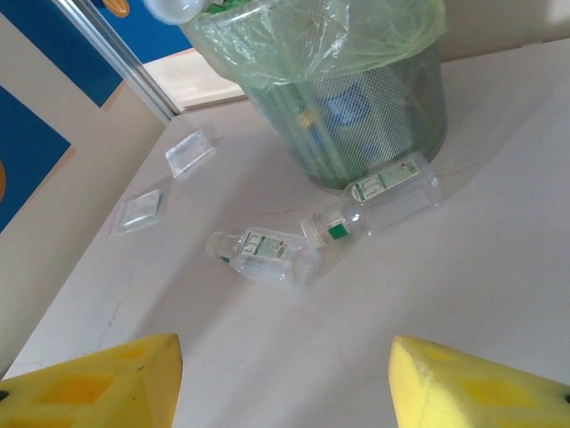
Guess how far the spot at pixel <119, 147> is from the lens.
34.6 in

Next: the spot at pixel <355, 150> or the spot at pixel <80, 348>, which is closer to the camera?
the spot at pixel <355, 150>

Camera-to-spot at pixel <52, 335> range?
25.3 in

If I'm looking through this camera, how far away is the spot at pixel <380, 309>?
15.9 in

